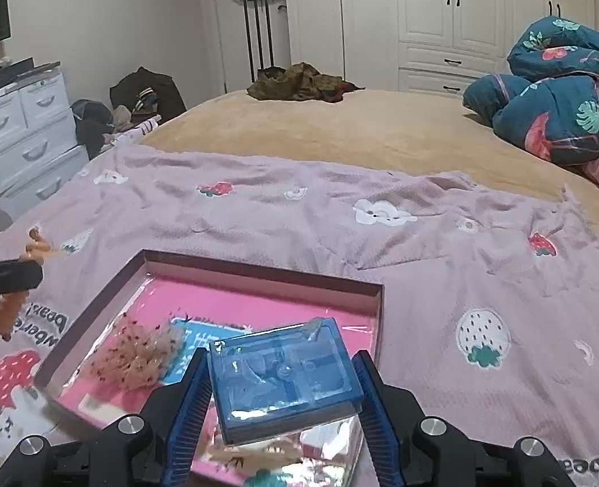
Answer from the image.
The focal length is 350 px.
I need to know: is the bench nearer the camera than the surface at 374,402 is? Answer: Not in view
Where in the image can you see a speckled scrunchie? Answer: 137,354
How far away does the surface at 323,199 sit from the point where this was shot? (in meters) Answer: Approx. 0.558m
